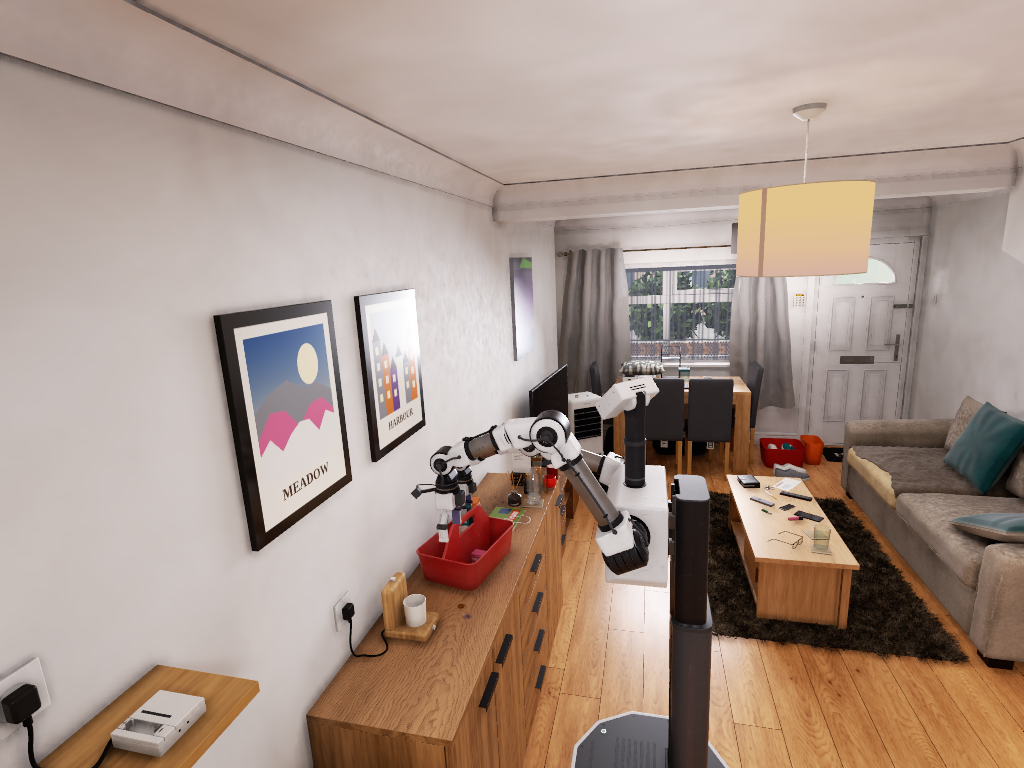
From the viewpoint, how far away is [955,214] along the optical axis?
15.004 feet

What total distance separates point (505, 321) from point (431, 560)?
1.808 m

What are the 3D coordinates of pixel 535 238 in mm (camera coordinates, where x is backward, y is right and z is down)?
(-4338, 187, -1158)

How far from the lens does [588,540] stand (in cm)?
396.6

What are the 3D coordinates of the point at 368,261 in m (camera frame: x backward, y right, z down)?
(-1.762, -0.464, -0.396)

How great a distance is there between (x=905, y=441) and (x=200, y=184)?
15.988 feet

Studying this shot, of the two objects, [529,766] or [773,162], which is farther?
[773,162]

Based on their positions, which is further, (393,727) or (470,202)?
(470,202)

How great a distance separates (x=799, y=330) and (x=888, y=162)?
3071mm

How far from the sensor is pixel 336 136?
1540 mm

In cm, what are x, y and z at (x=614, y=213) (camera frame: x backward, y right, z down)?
(-299.3, 56.3, -93.6)

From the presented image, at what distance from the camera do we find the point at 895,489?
137.75 inches

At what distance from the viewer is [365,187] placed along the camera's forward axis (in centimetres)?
173.9

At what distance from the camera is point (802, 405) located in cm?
557.5

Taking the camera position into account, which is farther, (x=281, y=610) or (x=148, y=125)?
(x=281, y=610)

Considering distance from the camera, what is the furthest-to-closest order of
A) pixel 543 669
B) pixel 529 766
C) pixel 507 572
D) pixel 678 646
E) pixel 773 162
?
pixel 773 162
pixel 543 669
pixel 529 766
pixel 507 572
pixel 678 646

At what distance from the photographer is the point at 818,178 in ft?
8.886

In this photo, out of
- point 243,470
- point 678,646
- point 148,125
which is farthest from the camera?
point 678,646

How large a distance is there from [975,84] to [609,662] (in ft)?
8.810

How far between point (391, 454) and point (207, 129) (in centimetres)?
113.8

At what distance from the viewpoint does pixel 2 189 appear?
0.764 m

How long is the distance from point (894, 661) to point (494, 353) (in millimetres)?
2568

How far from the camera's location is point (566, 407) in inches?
177.32
